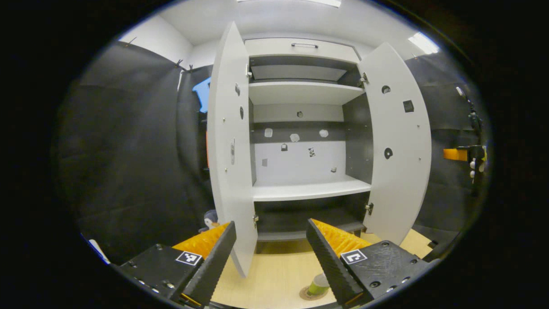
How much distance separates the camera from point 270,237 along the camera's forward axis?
1.533 feet

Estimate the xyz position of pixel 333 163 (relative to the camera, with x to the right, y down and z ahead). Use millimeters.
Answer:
(315, 51, 717)

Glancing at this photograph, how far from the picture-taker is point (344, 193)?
0.456 m

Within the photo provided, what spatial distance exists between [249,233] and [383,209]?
45.5cm

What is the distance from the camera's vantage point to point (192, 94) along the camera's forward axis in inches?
34.47

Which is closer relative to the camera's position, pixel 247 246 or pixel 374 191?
pixel 247 246

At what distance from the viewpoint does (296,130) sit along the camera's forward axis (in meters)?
0.707

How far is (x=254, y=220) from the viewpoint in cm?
43.7

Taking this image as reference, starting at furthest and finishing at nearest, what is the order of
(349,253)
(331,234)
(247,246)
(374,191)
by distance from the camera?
(374,191) → (247,246) → (331,234) → (349,253)

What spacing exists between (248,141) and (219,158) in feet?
0.741

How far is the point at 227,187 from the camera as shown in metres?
0.234

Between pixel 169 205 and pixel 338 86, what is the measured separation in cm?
116.8

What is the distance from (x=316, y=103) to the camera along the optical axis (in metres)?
0.694

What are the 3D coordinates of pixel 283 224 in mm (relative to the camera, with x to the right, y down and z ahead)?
(40, 351, 564)

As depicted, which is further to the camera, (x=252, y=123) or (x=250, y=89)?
(x=252, y=123)

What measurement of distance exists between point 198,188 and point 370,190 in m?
1.038

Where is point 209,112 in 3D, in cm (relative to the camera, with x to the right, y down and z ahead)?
(-9.9, -7.5, 19.6)

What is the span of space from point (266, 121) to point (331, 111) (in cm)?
35.7

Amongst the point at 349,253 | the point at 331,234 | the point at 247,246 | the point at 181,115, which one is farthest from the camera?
the point at 181,115

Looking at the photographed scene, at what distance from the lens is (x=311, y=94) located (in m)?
0.560

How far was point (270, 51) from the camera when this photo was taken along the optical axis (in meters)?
0.421

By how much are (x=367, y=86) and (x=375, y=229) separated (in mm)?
624

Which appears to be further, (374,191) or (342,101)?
(342,101)
